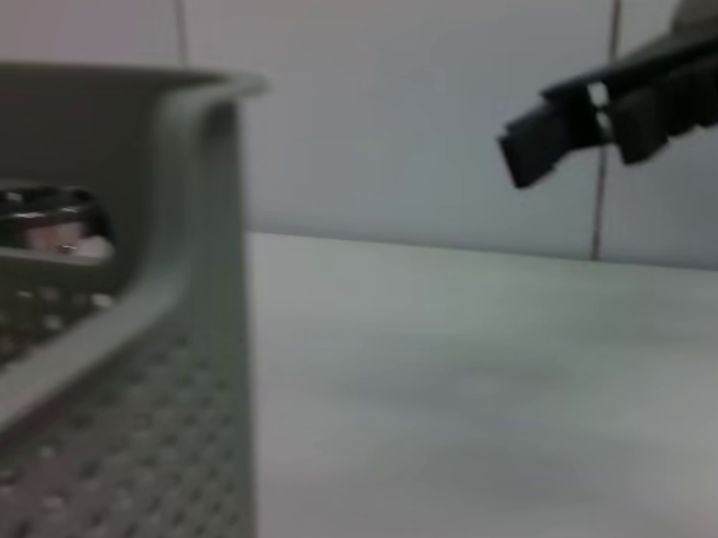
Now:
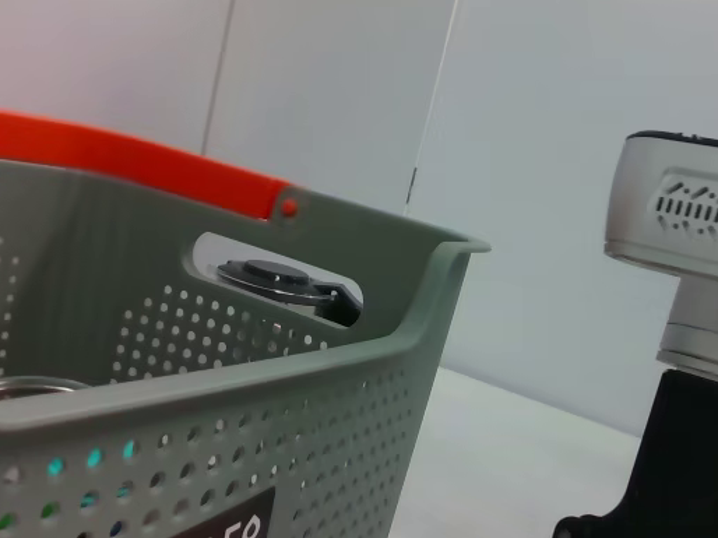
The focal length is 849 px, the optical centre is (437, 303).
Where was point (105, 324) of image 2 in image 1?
out of view
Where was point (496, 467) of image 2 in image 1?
[385, 340]
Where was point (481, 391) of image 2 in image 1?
[343, 247]
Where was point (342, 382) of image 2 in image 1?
[42, 430]
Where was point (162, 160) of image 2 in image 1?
out of view
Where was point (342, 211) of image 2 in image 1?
[25, 82]
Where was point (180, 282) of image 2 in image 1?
out of view
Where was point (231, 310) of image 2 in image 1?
out of view
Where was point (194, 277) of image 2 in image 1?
out of view
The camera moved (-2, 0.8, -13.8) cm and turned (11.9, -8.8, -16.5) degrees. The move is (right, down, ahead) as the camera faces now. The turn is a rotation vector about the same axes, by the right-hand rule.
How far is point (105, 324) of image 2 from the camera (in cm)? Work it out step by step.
Match in image 1: out of view, so can't triangulate
Estimated depth ≈ 47.7 cm
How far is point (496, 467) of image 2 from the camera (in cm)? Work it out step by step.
Match in image 1: (385, 340)
Lens distortion: small
Without the rotation = (385, 340) rotated by (-11.9, 8.8, 16.5) degrees = (480, 521)
Parallax in y = 521 − 467 = 54 px
Pixels from centre = 521 − 303 = 218 px
Depth = (focal length × move down − pixels from centre × move ahead) ÷ parallax = (849 × 0.8 − 218 × (-13.8)) ÷ 54 = (679.2 − (-3008.4)) ÷ 54 = 3687.6 ÷ 54 = 68.3 cm
